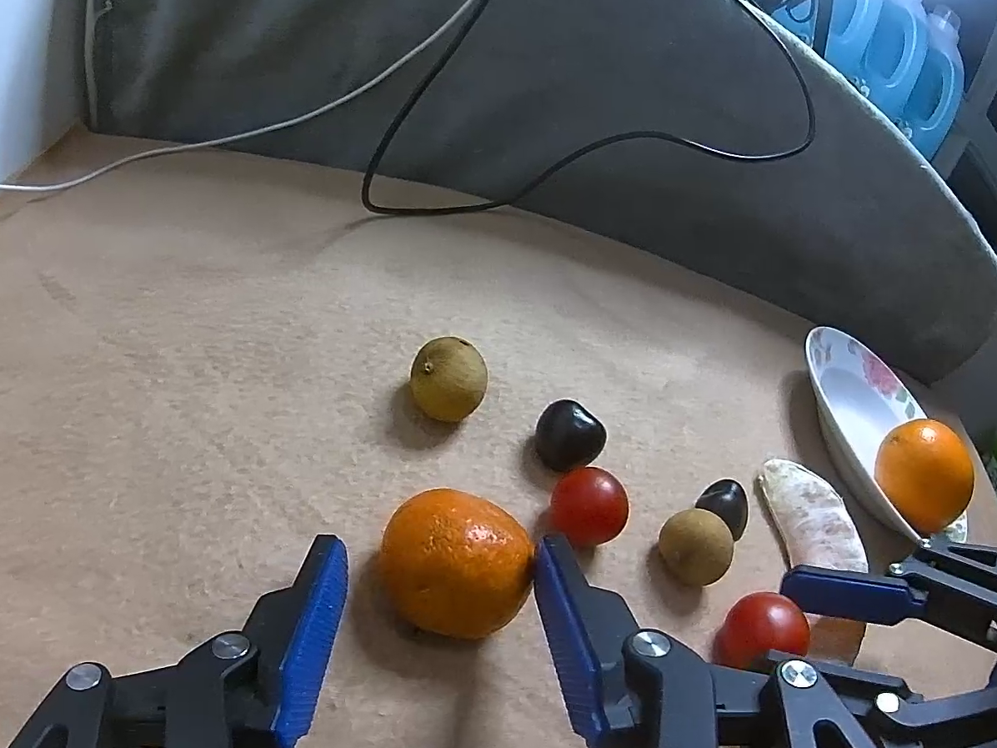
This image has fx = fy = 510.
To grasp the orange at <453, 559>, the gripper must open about 3.7 centimeters.
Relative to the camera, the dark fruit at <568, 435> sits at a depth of 16.8 centimeters.
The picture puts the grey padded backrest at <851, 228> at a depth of 27.9 centimeters.
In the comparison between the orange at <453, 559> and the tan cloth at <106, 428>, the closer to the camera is the orange.
